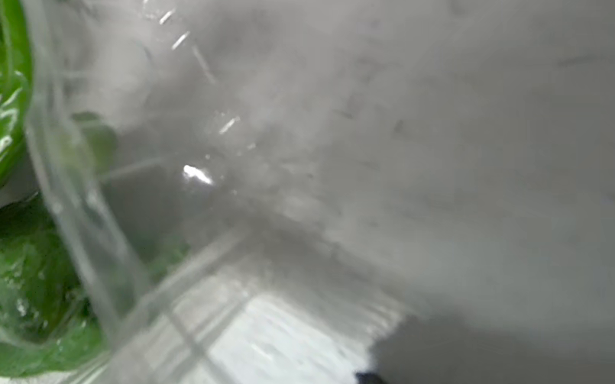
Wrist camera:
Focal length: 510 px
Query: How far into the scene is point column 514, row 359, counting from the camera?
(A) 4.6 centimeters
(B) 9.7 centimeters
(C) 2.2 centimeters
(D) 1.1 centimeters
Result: (B)
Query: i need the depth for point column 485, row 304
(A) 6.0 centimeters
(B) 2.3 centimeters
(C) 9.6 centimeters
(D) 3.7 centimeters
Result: (C)
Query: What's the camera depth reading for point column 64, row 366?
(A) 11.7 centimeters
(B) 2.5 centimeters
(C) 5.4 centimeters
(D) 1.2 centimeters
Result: (A)
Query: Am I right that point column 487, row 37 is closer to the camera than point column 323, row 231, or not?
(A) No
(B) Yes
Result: (B)
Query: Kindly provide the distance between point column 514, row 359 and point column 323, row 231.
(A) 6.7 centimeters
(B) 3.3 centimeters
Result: (B)
